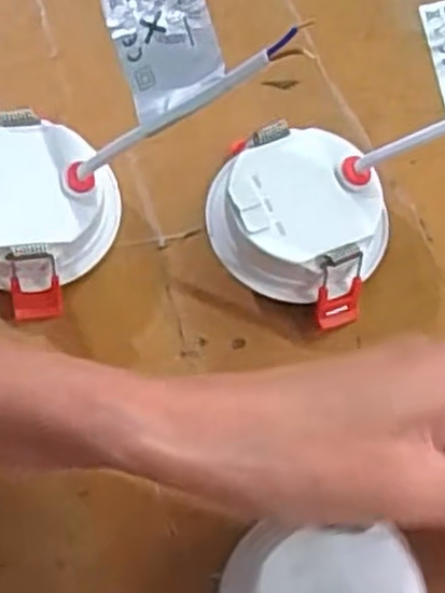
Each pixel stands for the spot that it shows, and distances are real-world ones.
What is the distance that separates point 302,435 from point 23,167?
16.7cm

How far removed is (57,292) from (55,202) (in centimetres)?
3.7

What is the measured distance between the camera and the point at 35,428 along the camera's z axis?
0.837ft

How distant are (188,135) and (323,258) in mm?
97

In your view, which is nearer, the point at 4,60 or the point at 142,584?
the point at 142,584

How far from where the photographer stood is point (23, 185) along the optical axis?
0.331 m

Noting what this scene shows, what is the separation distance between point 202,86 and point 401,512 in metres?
0.156

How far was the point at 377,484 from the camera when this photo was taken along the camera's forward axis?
0.227 metres

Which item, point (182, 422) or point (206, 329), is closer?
point (182, 422)

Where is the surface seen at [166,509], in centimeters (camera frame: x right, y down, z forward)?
(-2.1, 8.0, 31.7)

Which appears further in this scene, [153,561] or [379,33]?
[379,33]

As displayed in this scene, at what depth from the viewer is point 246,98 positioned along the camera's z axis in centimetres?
36.7

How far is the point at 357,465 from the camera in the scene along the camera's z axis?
22.9cm

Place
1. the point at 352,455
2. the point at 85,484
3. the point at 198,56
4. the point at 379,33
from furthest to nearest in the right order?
the point at 379,33 > the point at 85,484 > the point at 198,56 > the point at 352,455

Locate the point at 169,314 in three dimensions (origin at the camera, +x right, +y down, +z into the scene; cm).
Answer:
(-2.1, 0.7, 34.2)

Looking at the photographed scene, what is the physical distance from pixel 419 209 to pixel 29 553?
0.202 metres

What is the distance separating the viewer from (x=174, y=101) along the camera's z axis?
29.3 cm

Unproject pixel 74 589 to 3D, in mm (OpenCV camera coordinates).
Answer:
(-53, 107, 312)

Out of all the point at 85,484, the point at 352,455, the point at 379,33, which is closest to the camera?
the point at 352,455

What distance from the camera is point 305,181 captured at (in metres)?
0.318

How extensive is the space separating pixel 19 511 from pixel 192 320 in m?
0.097

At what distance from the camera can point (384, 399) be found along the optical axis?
0.235m

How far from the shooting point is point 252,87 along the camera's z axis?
36.6 cm
